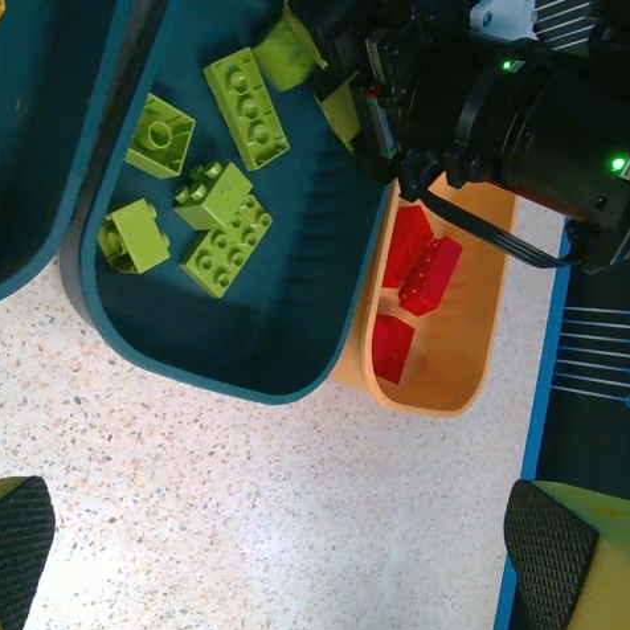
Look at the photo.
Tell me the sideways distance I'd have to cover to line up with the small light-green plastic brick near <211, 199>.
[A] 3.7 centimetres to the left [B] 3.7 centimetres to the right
A
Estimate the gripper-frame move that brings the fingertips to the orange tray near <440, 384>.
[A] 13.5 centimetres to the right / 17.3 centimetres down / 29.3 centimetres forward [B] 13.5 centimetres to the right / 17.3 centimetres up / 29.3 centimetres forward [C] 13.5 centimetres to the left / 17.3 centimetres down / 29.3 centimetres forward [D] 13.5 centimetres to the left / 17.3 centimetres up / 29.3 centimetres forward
A
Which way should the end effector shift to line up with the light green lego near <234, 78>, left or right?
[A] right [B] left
B
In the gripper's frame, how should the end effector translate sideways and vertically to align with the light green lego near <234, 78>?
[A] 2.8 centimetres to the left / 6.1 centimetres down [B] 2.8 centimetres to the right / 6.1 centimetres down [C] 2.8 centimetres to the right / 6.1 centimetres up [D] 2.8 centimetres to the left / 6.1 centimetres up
D
